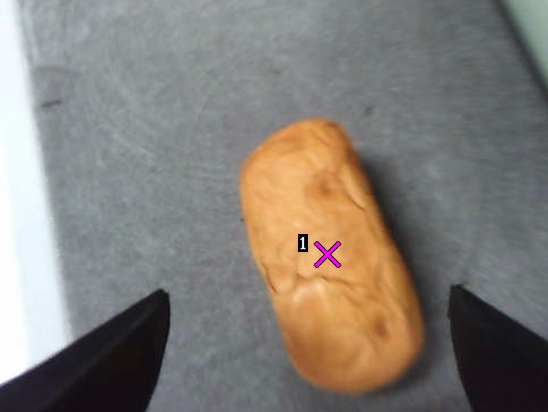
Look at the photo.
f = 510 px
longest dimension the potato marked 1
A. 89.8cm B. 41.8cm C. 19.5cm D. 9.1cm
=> D
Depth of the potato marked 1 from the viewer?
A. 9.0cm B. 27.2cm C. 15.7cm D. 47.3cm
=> C
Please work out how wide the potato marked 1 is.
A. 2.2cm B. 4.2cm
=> B
